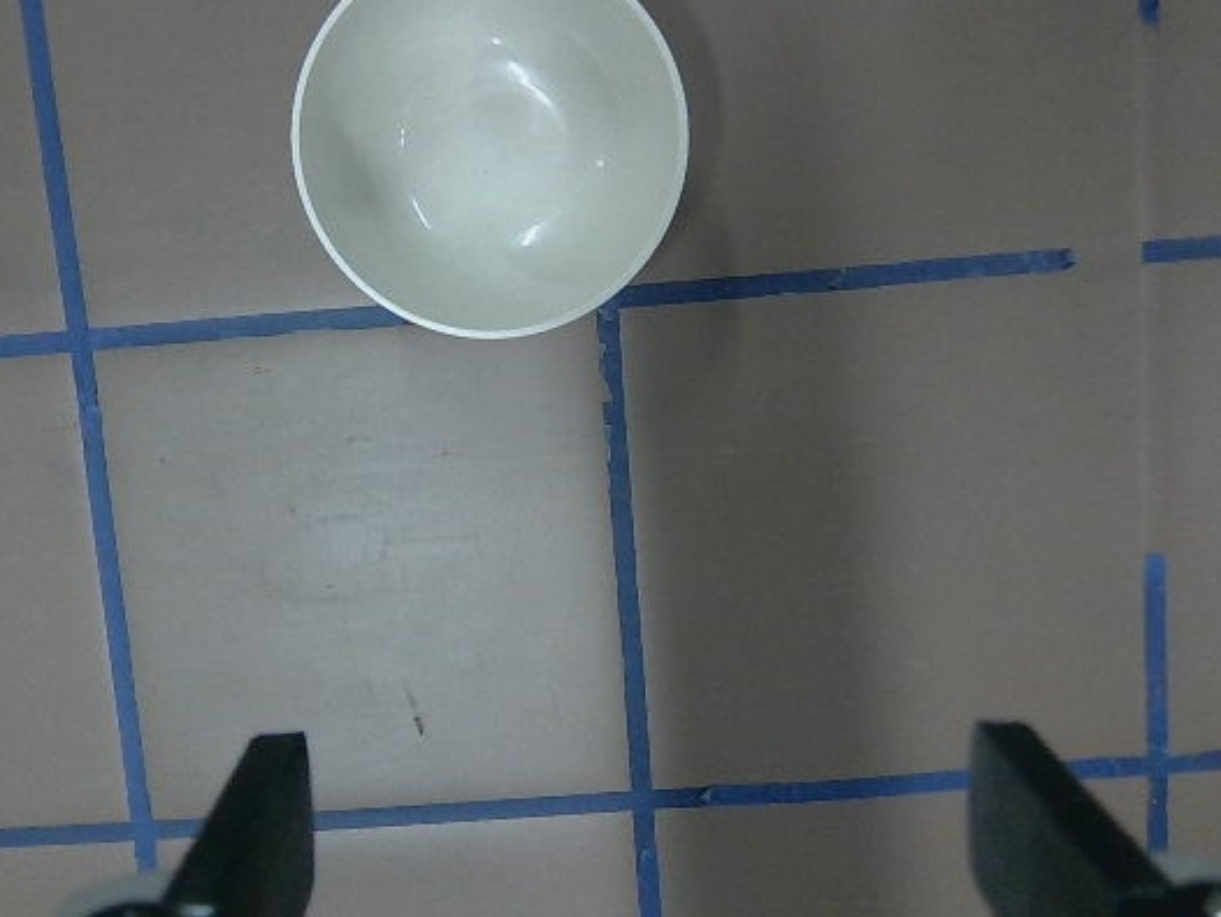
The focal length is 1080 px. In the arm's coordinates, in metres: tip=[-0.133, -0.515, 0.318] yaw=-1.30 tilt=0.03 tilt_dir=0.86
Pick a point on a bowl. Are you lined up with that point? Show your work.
Bowl: pixel (488, 117)
Going straight down, the gripper lands at: (596, 428)
Error right in the image: about -0.045 m
Error up in the image: about 0.141 m
Image right, in the arm's axes = (cos(yaw), sin(yaw)) = (cos(-1.30), sin(-1.30)) = (0.267, -0.964)
Image up, in the arm's axes = (-sin(yaw), cos(yaw)) = (0.964, 0.267)
Move = error right * image right + error up * image up = -0.045 * (0.267, -0.964) + 0.141 * (0.964, 0.267) = (0.124, 0.081) m
Target = tip + move = (-0.133, -0.515) + (0.124, 0.081) = (-0.009, -0.434) m
Length of the move = sqrt(0.124^2 + 0.081^2) = 0.148 m
Lined up (within 0.02 m)? 0.148 >= 0.02, so no
